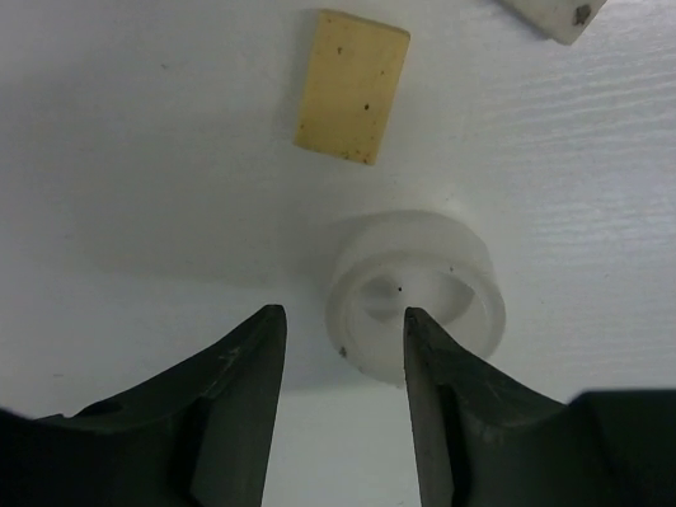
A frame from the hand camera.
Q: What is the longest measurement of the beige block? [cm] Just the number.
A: 3.2
